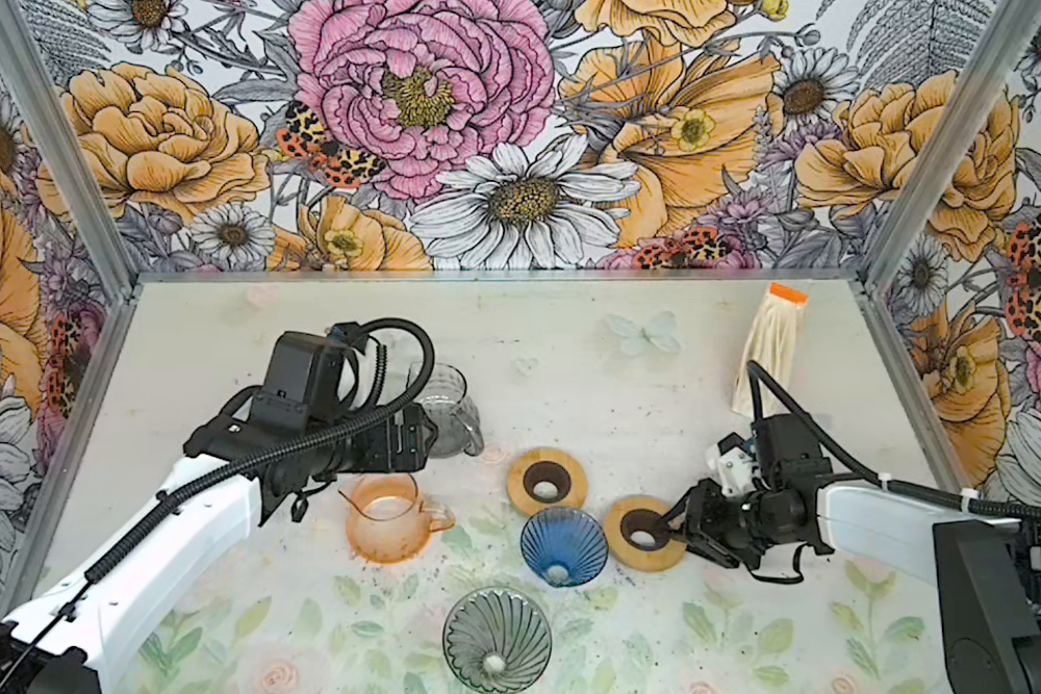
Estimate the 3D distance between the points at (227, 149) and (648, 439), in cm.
70.4
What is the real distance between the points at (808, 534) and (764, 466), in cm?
10.9
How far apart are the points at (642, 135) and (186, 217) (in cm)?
68.2
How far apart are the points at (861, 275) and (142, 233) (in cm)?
113.7
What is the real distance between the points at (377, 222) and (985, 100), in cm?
83.1
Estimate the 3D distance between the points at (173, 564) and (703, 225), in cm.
95.0
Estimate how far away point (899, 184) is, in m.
1.16
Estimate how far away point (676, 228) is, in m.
1.22
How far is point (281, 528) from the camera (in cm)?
97.7
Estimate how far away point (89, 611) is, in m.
0.46
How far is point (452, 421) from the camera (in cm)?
98.3
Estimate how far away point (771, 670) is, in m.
0.86
